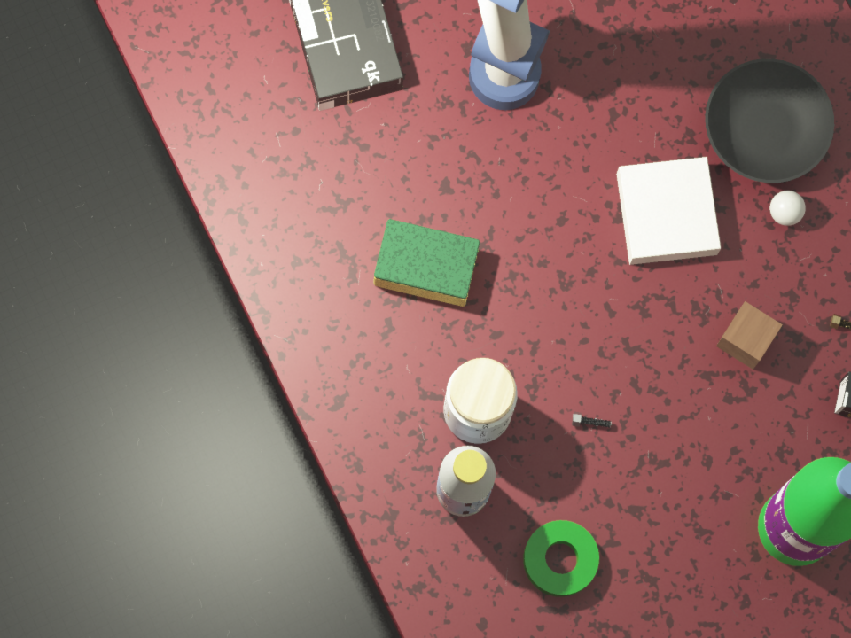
From the viewpoint of this photo, the sponge near 425,262 is 244 cm away.
Relative to the camera, the bottle near 465,480 sits at a depth of 229 cm.
The estimated depth of the spot at 718,89 from the camera is 250 cm.
Relative to the camera, the bolt near 589,421 sits at a depth of 244 cm.
Seen from the camera, the box near 668,210 lies at a depth of 247 cm.
From the viewpoint of this photo, the spot at 819,199 is 251 cm away.
Measured point to point, the bolt near 589,421 and the spot at 718,89 are 36 cm apart.
Measured from the camera, the spot at 325,109 is 251 cm away.
